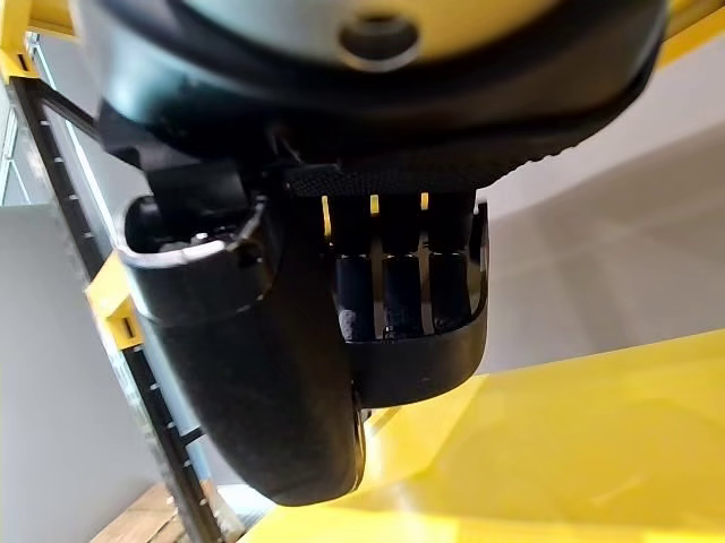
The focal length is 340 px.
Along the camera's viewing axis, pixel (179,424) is 0.57 m out.
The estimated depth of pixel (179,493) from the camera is 0.53 m.
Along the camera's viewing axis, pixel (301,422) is 0.06 m out.
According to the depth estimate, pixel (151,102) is 0.05 m from the camera.
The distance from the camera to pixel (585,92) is 0.05 m.
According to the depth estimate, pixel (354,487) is 0.08 m from the camera.
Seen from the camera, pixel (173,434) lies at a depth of 0.55 m.
